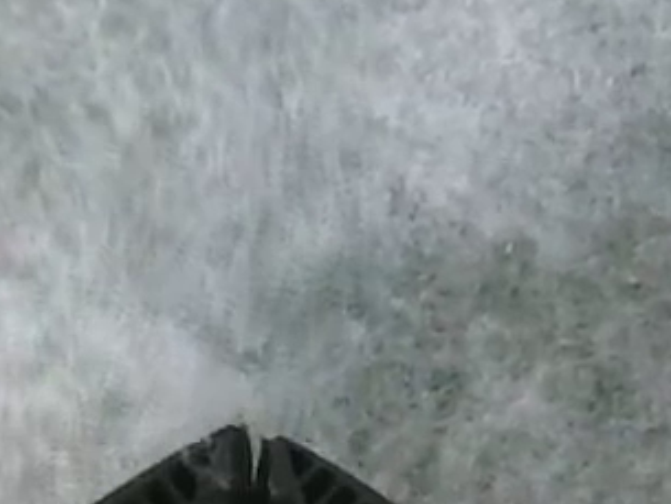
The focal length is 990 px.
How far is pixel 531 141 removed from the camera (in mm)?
140

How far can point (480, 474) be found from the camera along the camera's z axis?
14.2cm

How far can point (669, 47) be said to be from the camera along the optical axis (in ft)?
0.458

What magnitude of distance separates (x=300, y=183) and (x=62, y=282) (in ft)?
0.117

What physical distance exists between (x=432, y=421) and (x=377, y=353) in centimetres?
1.3

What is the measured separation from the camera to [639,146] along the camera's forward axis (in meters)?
0.140

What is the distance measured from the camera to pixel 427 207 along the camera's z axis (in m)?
0.140

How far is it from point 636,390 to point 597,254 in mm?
21

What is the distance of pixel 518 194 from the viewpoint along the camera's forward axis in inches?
5.52

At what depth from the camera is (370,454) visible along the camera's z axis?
0.463 ft

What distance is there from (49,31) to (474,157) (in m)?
0.060

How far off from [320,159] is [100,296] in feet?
0.118

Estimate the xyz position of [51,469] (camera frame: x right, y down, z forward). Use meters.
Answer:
(-0.040, 0.031, 0.139)

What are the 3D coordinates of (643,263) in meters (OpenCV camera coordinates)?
(0.044, 0.002, 0.141)

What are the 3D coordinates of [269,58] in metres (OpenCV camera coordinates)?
(-0.009, -0.026, 0.136)

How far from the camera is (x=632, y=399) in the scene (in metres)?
0.143

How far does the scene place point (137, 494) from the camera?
4.36 inches

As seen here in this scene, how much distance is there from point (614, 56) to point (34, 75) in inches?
3.12
